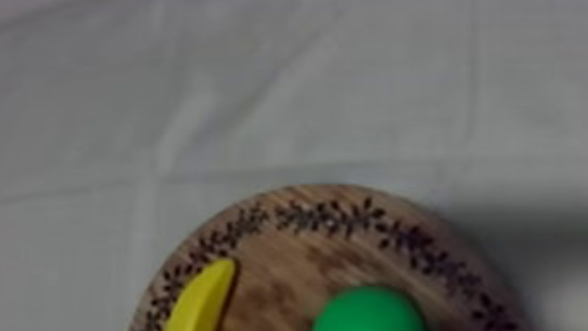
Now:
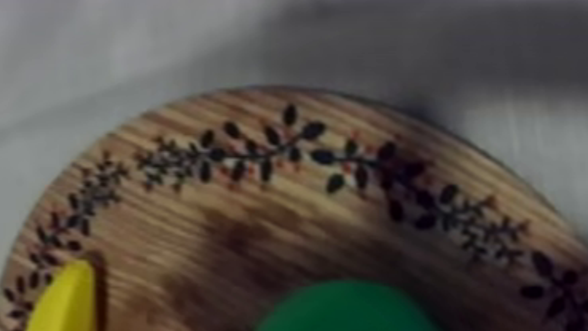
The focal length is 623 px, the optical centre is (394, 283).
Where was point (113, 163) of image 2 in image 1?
[261, 210]
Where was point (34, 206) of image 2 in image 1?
[201, 224]
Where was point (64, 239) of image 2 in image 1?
[217, 248]
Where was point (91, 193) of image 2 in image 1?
[243, 225]
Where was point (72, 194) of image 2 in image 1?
[229, 223]
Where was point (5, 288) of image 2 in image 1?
[165, 271]
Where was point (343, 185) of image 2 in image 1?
[388, 245]
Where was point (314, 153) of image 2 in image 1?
[376, 225]
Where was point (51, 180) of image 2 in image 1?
[217, 212]
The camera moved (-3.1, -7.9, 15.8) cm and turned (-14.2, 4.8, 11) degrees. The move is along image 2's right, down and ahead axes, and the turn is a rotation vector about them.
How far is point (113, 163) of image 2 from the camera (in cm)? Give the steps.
In image 1: (261, 210)
Lens distortion: too large to triangulate
Depth by eye: about 22.1 cm
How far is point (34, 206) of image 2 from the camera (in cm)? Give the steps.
In image 1: (201, 224)
Lens distortion: too large to triangulate
Depth by eye: about 23.4 cm
